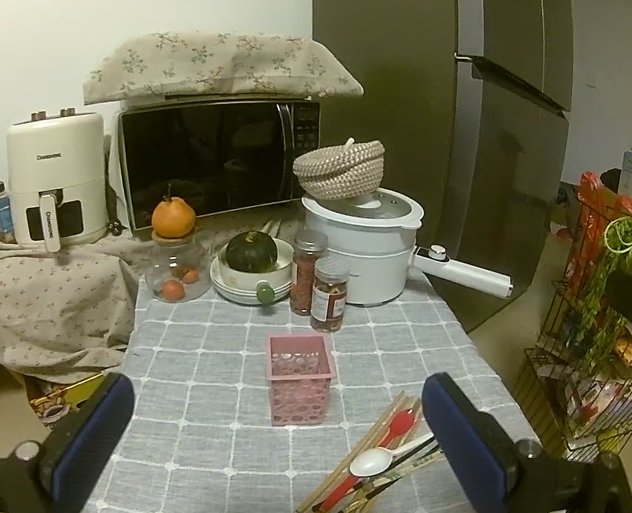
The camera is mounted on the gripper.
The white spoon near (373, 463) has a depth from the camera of 334 millimeters.
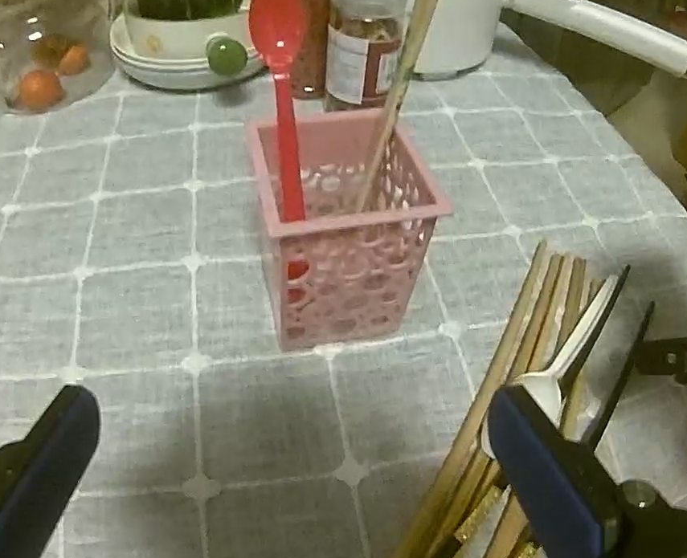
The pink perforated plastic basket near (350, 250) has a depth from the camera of 207 millimeters.
